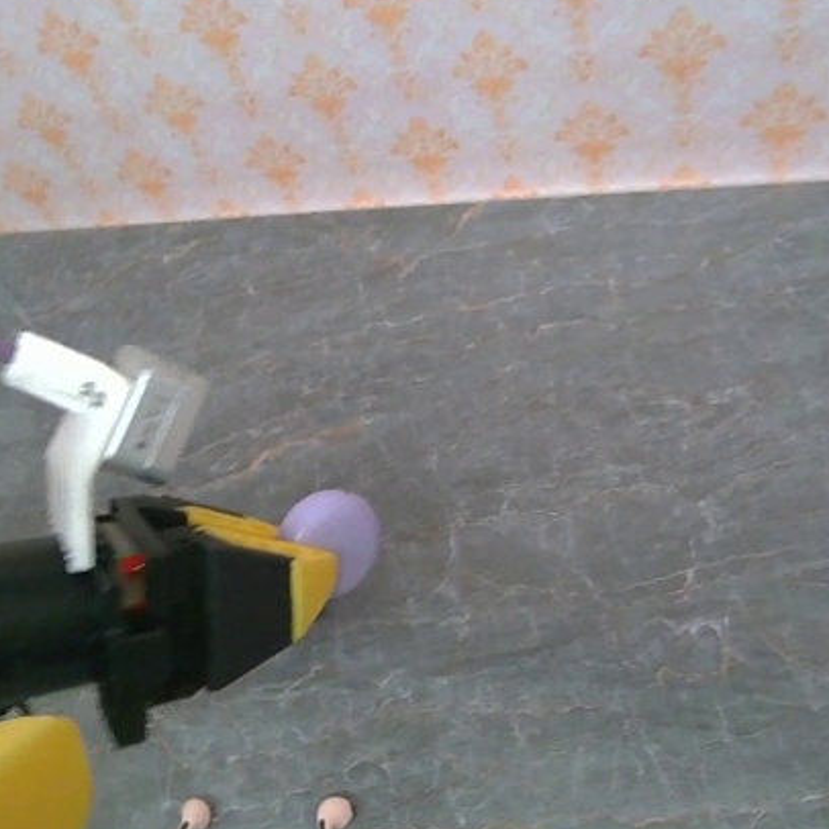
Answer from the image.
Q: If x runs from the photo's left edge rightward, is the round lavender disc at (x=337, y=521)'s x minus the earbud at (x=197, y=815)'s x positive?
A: yes
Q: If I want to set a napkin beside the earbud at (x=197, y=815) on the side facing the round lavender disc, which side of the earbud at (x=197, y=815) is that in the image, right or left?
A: right
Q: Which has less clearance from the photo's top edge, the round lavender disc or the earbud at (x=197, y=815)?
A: the round lavender disc
